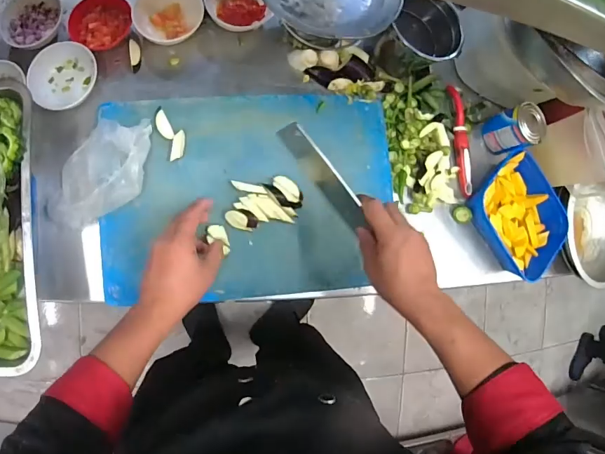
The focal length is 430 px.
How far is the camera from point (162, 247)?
1.581ft

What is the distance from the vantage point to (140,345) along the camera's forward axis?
1.459 feet

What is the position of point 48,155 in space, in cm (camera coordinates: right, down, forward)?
(-37.9, -10.9, 56.3)

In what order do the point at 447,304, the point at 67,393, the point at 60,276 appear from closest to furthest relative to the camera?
the point at 67,393 < the point at 447,304 < the point at 60,276

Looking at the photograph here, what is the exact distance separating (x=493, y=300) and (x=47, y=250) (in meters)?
1.757

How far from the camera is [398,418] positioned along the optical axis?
1634mm

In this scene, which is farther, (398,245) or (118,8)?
(118,8)

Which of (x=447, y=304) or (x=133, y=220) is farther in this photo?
(x=133, y=220)

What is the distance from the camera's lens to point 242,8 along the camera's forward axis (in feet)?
2.099

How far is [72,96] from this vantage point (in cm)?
56.4

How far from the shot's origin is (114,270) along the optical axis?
563 millimetres

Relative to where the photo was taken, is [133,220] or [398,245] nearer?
[398,245]

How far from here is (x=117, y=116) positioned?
22.60 inches

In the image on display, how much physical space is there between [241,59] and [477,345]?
535 millimetres

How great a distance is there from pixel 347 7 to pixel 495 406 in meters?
0.526

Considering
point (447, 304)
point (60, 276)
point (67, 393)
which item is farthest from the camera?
point (60, 276)

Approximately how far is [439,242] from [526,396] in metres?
0.387

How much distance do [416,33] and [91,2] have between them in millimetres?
538

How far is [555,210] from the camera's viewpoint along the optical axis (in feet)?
2.382

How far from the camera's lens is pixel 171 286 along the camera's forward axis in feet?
1.569

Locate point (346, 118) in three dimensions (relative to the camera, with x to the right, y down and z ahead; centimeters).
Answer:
(7.0, -16.8, 65.6)

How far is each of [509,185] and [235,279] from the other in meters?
0.513

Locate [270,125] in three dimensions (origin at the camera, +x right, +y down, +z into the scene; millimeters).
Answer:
(-46, -149, 623)
